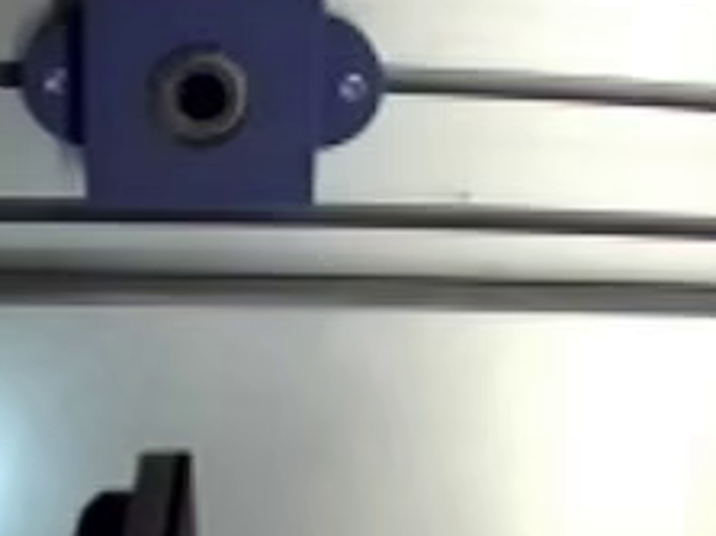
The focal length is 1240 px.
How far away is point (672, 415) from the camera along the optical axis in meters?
0.471

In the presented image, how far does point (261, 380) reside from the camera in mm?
446

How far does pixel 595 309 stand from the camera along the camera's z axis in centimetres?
45.0

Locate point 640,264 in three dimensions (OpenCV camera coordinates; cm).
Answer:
(10.6, -0.2, 45.5)

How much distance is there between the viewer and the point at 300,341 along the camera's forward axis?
0.441m

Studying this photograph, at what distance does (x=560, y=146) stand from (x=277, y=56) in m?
0.110

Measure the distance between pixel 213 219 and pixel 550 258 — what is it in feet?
0.406

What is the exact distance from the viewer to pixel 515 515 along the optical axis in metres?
0.485

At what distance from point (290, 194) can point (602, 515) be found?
0.635ft

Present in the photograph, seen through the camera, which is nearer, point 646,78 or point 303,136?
point 303,136

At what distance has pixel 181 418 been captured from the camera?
45.0cm

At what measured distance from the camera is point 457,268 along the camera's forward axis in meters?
0.449

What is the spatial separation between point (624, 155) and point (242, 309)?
14.7cm

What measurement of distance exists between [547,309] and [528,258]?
2.0cm

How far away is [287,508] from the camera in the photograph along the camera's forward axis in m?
0.472

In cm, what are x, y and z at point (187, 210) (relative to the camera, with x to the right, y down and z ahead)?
(-5.9, -2.0, 42.8)

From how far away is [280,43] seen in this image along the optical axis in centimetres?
38.2

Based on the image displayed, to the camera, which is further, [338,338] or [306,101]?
[338,338]

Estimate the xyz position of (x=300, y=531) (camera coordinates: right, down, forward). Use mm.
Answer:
(-22, 103, 477)

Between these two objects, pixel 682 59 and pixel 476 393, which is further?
pixel 476 393

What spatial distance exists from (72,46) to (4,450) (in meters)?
0.158

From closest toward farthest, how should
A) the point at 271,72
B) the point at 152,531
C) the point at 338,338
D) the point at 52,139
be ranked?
the point at 152,531
the point at 271,72
the point at 52,139
the point at 338,338

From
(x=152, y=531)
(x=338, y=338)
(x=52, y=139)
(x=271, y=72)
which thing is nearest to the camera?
(x=152, y=531)
